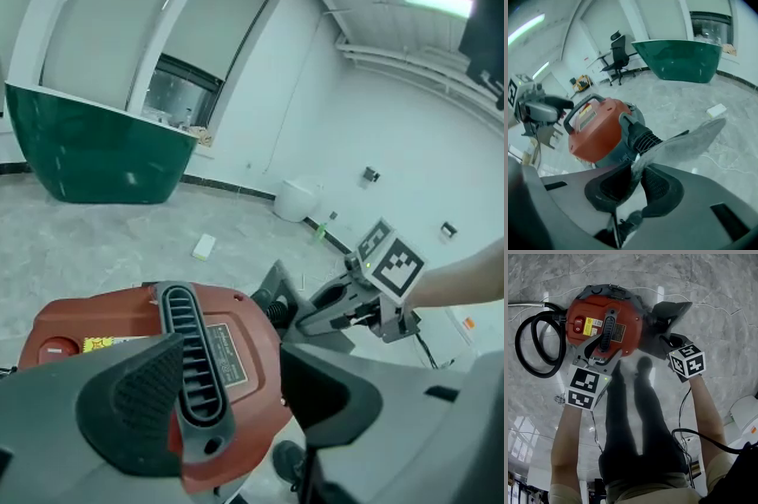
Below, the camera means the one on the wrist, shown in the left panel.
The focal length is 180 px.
What's the camera's distance to the surface at [175, 278]? (Unit: cm) -> Depth: 73.2 centimetres.
In terms of distance to the camera, which is greater: the surface at [257, 170] or the surface at [218, 127]? -> The surface at [257, 170], by depth.
Relative to the camera, is the surface at [359, 260] farther off than the surface at [304, 209]? -> No.
Distance between the surface at [359, 260] and the surface at [218, 127] please
(Unit: cm) -> Roughly 198.1 centimetres.
Checking: how far is the surface at [326, 323] from my camera right now? (Unit: cm) -> It's roughly 23.4 centimetres from the lens.
How far is the surface at [140, 111] from me, looking through this camera? (Unit: cm) -> The depth is 110.1 centimetres.
